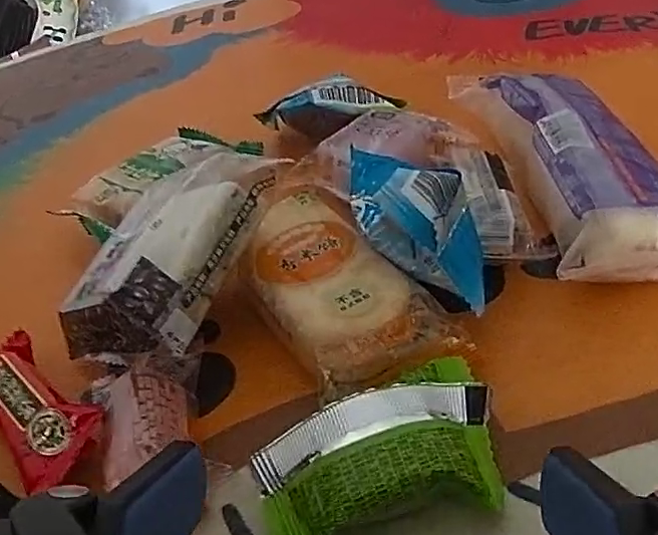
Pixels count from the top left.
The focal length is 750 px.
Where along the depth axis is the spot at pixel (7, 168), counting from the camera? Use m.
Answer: roughly 0.397 meters
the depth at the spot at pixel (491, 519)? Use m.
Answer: roughly 0.171 meters
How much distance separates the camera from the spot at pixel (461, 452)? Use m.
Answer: roughly 0.167 meters
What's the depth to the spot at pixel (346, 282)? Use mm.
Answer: roughly 214 millimeters
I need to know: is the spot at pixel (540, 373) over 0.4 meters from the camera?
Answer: nope
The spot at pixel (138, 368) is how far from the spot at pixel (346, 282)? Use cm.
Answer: roughly 6.4 centimeters
